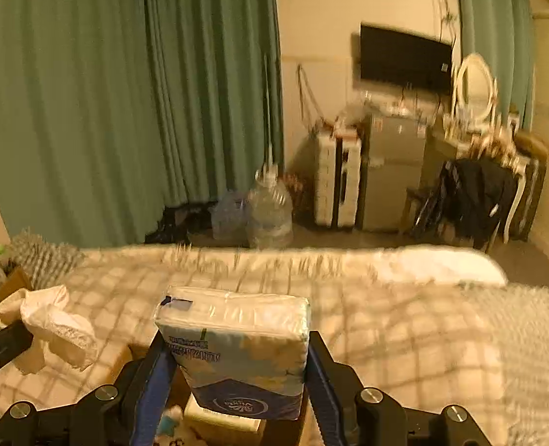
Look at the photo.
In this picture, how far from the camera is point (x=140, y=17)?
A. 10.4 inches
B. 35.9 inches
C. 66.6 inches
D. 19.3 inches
C.
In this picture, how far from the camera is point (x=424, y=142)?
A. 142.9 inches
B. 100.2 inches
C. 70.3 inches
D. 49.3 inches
C.
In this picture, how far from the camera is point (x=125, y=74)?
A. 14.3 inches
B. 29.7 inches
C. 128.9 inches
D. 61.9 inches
D.
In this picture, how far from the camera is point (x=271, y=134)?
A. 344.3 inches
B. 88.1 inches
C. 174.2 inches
B.
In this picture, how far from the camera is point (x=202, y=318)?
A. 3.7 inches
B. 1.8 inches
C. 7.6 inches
A.
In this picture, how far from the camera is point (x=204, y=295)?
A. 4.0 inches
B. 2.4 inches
A.
